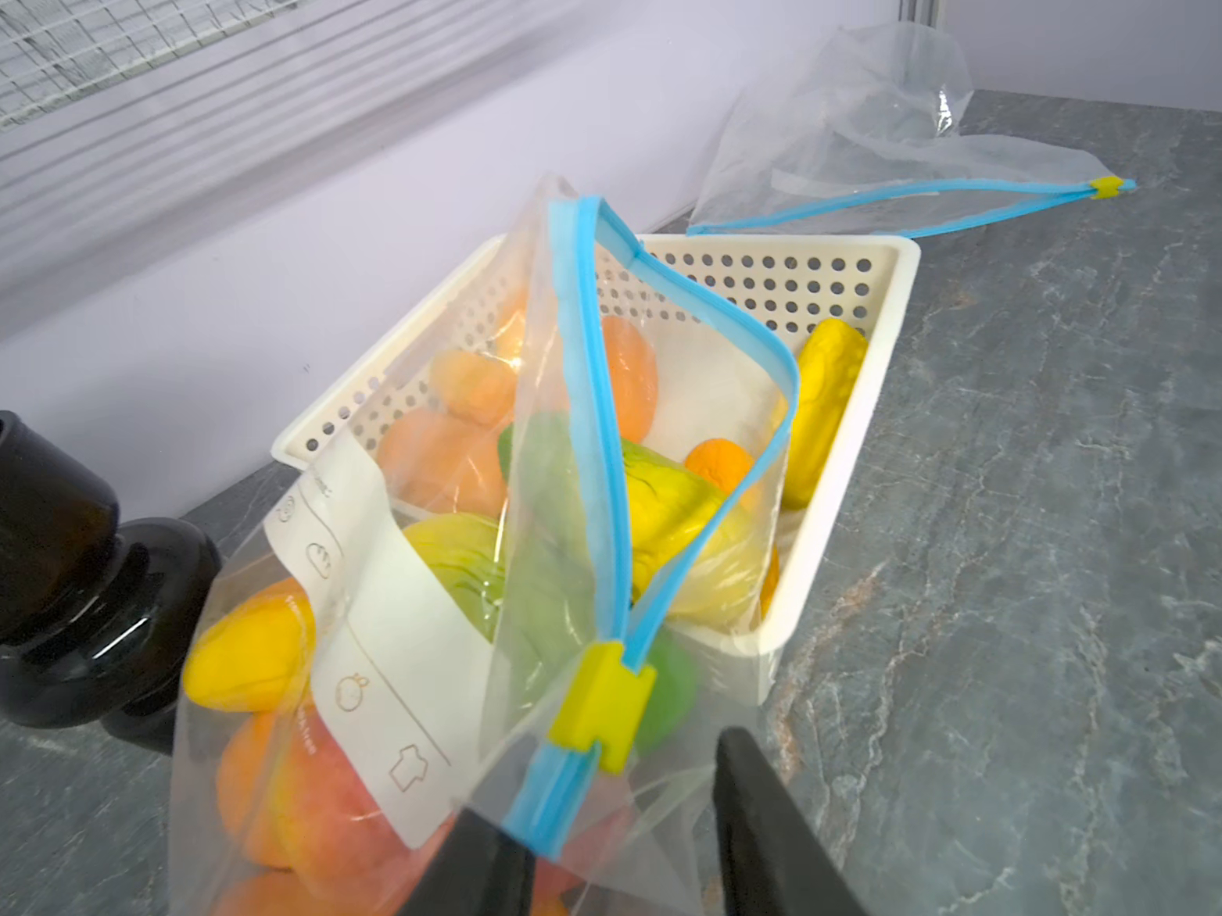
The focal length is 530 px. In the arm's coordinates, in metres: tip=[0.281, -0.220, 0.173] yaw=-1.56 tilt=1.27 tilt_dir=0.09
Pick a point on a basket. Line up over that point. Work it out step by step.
Basket: pixel (810, 278)
Where the gripper would land: (617, 760)
Offset right in the image ≈ 0.109 m
Offset up in the image ≈ 0.294 m
Image right, in the arm's axes = (cos(yaw), sin(yaw)) = (cos(-1.56), sin(-1.56)) = (0.011, -1.000)
Image up, in the arm's axes = (-sin(yaw), cos(yaw)) = (1.000, 0.011)
Move = offset right × image right + offset up × image up = 0.109 × (0.011, -1.000) + 0.294 × (1.000, 0.011) = (0.295, -0.106) m
Target = tip + move = (0.281, -0.220) + (0.295, -0.106) = (0.576, -0.326) m
Distance to move = √(0.295² + (-0.106)²) = 0.313 m
Lined up before moving (within 0.02 m)? 0.313 ≥ 0.02, so no
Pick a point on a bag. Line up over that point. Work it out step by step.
Bag: pixel (409, 610)
Where the gripper would land: (617, 760)
Offset right in the image ≈ -0.068 m
Offset up in the image ≈ 0.050 m
Image right, in the arm's axes = (cos(yaw), sin(yaw)) = (cos(-1.56), sin(-1.56)) = (0.011, -1.000)
Image up, in the arm's axes = (-sin(yaw), cos(yaw)) = (1.000, 0.011)
Move = offset right × image right + offset up × image up = -0.068 × (0.011, -1.000) + 0.050 × (1.000, 0.011) = (0.049, 0.069) m
Target = tip + move = (0.281, -0.220) + (0.049, 0.069) = (0.330, -0.151) m
Distance to move = √(0.049² + 0.069²) = 0.085 m
Lined up before moving (within 0.02 m)? 0.085 ≥ 0.02, so no
